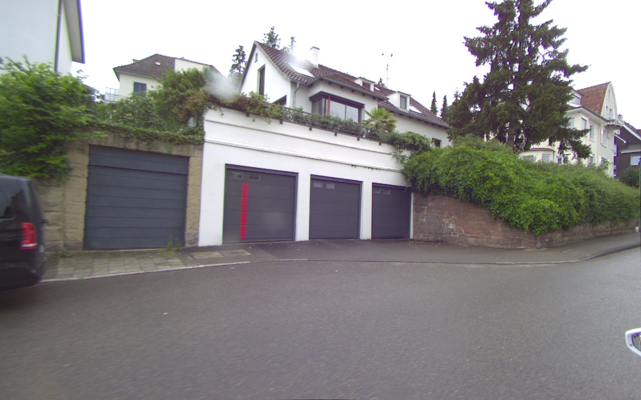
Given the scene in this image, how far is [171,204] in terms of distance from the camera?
996 cm

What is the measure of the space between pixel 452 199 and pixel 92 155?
1266cm

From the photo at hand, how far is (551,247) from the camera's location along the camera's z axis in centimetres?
1063

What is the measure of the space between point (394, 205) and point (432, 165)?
255 centimetres

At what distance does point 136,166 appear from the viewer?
936 centimetres

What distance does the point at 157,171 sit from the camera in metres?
9.69

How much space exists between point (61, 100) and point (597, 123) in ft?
151

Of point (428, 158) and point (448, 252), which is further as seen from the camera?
point (428, 158)

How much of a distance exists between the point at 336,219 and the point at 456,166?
5.07m

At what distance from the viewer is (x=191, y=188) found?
32.9 ft

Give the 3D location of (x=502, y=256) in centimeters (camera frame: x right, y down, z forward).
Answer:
(488, 141, 893)

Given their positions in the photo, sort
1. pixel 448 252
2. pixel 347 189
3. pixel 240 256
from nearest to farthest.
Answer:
1. pixel 240 256
2. pixel 448 252
3. pixel 347 189

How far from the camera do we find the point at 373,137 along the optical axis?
14468mm

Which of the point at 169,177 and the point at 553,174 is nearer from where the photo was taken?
the point at 169,177

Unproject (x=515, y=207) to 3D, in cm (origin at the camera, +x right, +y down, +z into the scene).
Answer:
(672, 16, 1147)

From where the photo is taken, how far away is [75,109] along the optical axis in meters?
7.60

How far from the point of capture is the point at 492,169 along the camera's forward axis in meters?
12.2

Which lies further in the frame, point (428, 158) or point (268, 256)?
point (428, 158)

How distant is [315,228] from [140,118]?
6782 millimetres

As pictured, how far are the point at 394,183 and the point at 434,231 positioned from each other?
2716 mm

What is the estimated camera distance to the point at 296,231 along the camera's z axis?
12.0 meters

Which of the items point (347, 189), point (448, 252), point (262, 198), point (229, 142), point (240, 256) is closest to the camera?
point (240, 256)

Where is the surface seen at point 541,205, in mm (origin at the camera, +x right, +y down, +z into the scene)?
(7270, 96, 10946)
